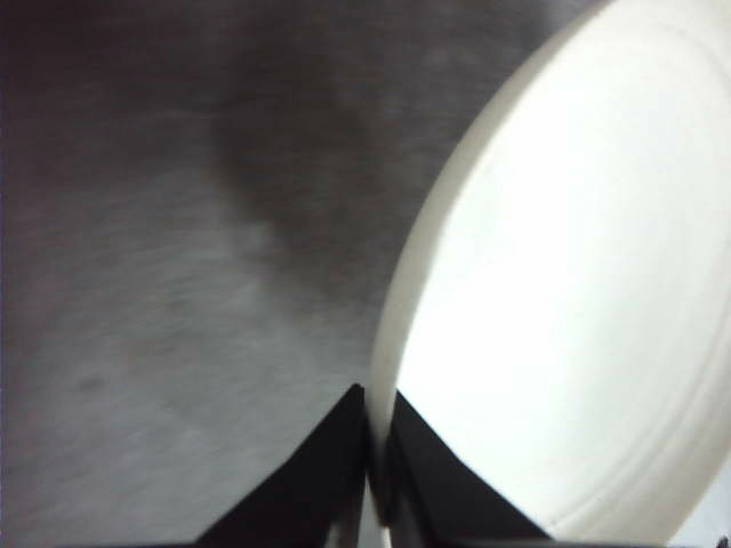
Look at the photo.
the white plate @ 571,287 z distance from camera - 0.18 m
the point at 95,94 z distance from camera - 0.20 m
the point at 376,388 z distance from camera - 0.10 m
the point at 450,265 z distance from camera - 0.14 m
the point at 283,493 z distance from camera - 0.08 m
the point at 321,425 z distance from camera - 0.10 m
